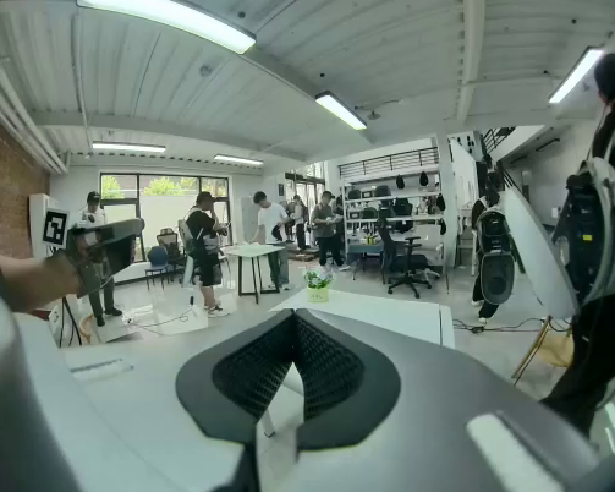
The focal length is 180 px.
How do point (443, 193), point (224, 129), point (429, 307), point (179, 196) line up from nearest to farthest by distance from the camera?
point (429, 307), point (224, 129), point (443, 193), point (179, 196)

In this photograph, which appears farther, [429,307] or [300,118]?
[300,118]

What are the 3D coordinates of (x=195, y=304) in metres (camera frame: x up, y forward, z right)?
(-0.950, 2.595, -1.730)

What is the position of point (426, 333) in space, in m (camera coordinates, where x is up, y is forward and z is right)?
(-0.346, 0.633, 0.454)

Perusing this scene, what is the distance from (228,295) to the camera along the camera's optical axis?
9.569 feet

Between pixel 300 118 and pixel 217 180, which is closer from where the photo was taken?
pixel 300 118

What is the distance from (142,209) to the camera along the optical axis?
358.5 centimetres

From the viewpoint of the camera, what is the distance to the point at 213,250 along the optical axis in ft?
7.185

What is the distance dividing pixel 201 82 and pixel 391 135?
3612 millimetres

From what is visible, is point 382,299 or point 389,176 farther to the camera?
point 389,176

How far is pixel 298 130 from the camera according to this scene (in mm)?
3120

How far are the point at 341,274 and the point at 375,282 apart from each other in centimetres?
70.1

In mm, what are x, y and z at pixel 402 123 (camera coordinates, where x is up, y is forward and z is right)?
(2328, 2925, 1907)

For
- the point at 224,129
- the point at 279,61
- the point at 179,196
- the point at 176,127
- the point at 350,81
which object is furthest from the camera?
the point at 179,196

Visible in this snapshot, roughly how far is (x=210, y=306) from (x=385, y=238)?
2599 millimetres

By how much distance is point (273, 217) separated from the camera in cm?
287.8

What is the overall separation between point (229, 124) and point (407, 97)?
2.720m

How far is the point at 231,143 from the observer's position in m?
2.978

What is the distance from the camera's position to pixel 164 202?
156.90 inches

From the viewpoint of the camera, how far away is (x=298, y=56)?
51.32 inches

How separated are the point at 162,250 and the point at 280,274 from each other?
264.5 centimetres

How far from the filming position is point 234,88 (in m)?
1.655

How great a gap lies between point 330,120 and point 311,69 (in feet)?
4.532
